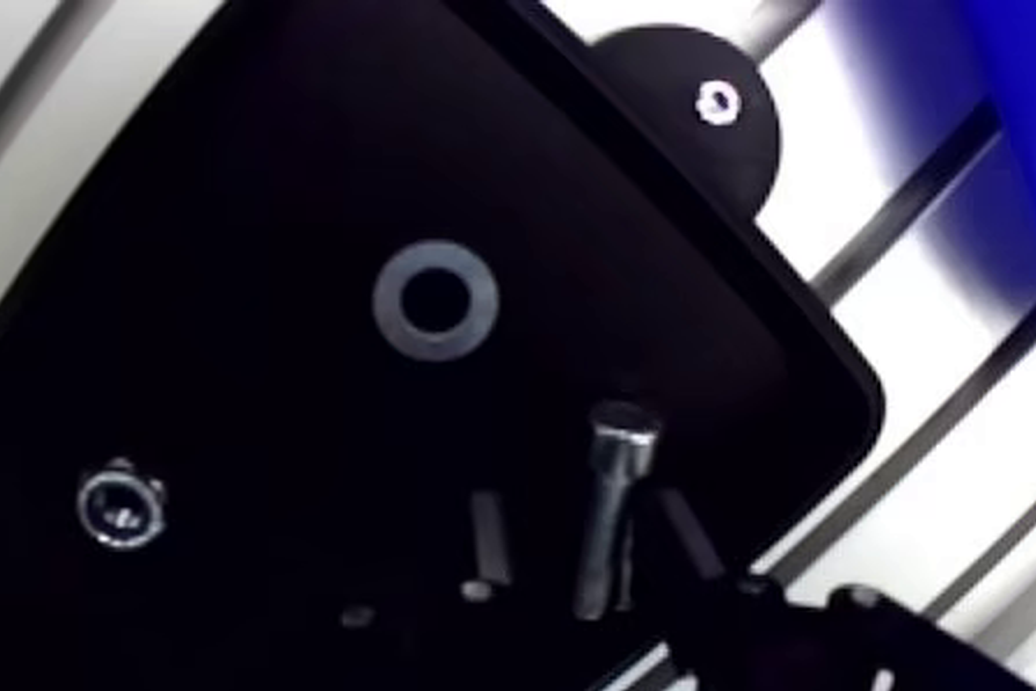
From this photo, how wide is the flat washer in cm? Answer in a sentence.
Edge to edge, the flat washer spans 2.4 cm.
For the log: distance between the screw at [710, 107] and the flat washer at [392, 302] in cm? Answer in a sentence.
A straight line from the screw to the flat washer would be 7.0 cm long.
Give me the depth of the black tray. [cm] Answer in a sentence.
In this image, the depth of the black tray is roughly 16.4 cm.
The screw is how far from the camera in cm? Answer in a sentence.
The distance between the lens and the screw is 14.7 cm.
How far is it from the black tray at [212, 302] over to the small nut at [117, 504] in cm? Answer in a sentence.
A straight line from the black tray to the small nut would be 4.8 cm long.
